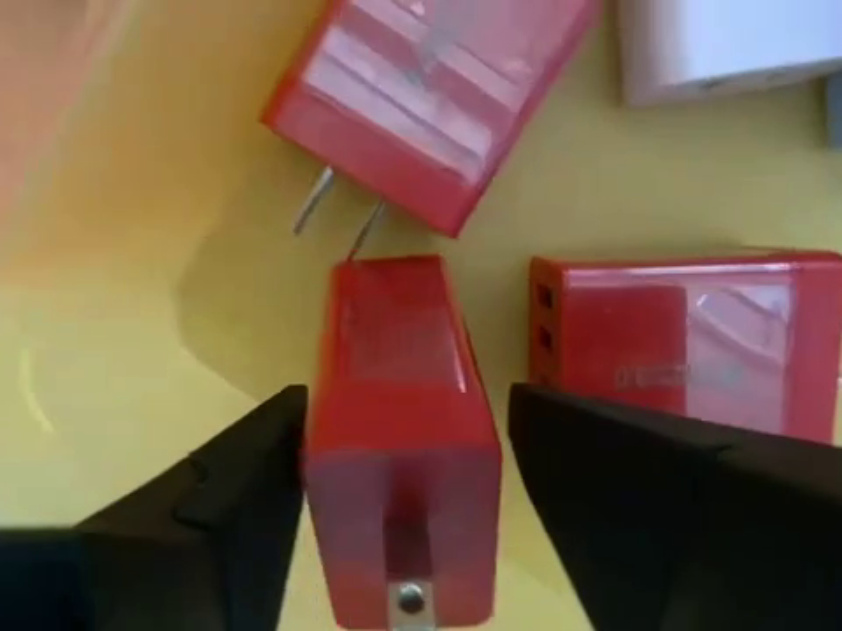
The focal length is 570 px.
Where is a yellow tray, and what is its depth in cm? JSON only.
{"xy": [137, 321], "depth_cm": 14.6}
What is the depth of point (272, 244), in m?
0.141
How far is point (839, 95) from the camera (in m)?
0.123
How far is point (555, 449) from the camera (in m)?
0.086
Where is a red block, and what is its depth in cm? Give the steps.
Location: (402, 458)
Edge pixels: (306, 446), (497, 438)
Span in pixels = √((497 − 306)² + (446 − 438)²) = 191 px
True span ≈ 2.5 cm
Distance = focal length × true span ÷ span in pixels = 570 × 2.5 ÷ 191 = 7.5 cm
